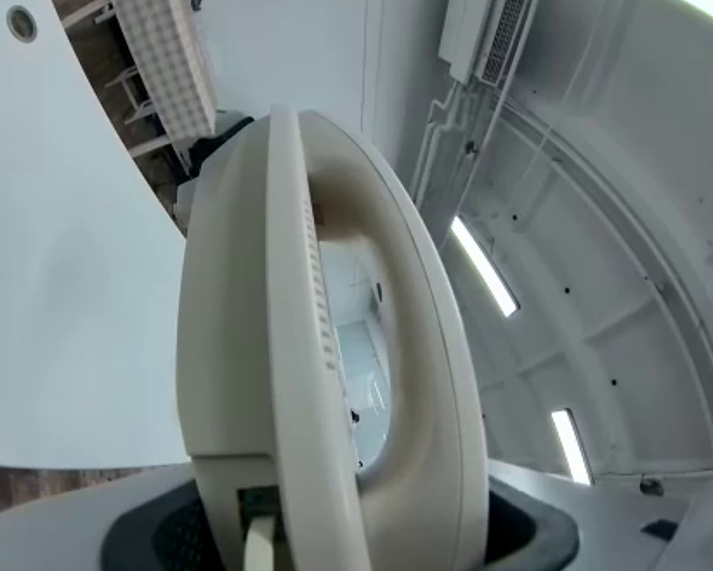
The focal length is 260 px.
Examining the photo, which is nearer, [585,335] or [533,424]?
[585,335]

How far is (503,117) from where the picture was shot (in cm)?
216.9

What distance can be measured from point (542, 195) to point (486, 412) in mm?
3365

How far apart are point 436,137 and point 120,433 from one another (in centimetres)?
297.6

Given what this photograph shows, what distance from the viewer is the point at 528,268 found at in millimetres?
2556

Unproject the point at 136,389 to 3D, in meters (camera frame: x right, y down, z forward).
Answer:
(-0.358, 0.155, 0.323)

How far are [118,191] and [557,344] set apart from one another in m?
3.327

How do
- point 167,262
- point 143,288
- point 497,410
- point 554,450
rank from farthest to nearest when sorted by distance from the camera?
point 497,410
point 554,450
point 167,262
point 143,288

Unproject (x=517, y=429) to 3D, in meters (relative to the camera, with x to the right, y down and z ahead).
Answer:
(2.399, 2.017, 3.114)

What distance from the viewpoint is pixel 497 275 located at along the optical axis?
2186 mm

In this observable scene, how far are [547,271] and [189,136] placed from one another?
3192mm

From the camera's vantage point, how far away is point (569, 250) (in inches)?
83.42

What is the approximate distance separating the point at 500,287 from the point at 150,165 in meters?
3.140

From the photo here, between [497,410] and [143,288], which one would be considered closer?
[143,288]

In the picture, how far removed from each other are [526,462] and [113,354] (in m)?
4.619

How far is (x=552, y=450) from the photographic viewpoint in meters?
2.501

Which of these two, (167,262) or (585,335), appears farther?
(585,335)

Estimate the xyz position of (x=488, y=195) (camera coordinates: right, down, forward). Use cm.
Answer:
(157.2, -112.1, 298.0)

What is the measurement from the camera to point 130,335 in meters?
0.349

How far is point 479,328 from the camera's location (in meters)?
3.668

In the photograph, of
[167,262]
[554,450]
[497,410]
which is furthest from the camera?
[497,410]

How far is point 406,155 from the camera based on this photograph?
10.298 feet

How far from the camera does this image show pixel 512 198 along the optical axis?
2.635m
